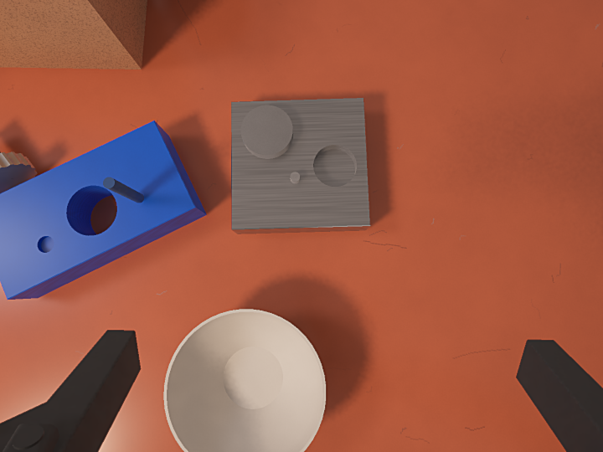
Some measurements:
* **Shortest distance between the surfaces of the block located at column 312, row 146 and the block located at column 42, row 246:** 22mm
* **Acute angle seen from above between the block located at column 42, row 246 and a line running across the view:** 27°
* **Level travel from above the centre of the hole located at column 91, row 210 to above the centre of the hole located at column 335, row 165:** 164mm
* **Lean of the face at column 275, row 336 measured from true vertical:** 40°
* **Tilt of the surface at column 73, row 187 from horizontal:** 1°
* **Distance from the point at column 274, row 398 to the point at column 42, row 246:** 184mm
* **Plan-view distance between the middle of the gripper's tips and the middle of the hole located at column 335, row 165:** 98mm
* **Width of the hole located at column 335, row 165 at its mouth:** 29mm
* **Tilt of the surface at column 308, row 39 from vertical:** 90°
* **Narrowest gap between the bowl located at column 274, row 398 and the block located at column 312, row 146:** 53mm
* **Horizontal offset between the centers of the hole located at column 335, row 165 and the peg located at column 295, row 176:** 28mm
